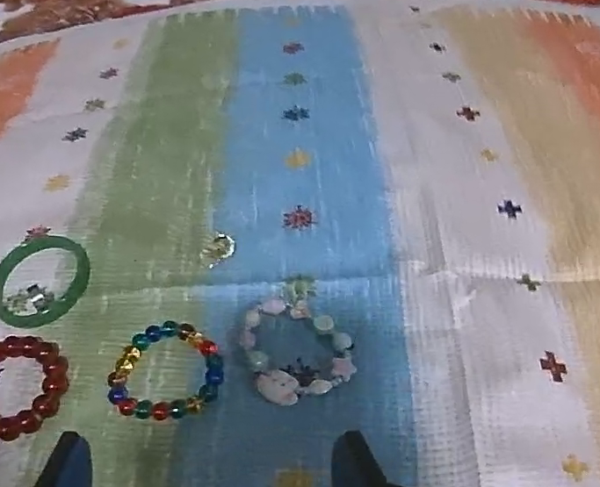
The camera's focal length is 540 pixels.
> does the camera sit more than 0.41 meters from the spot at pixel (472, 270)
No
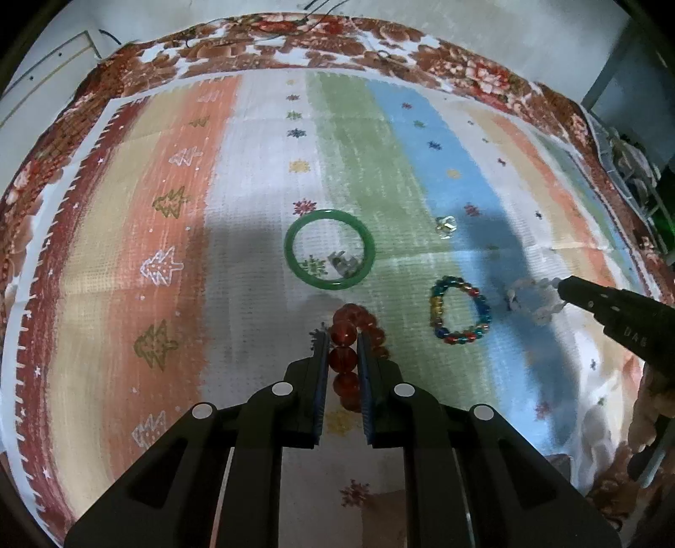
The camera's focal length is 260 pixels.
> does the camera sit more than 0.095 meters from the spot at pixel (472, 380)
Yes
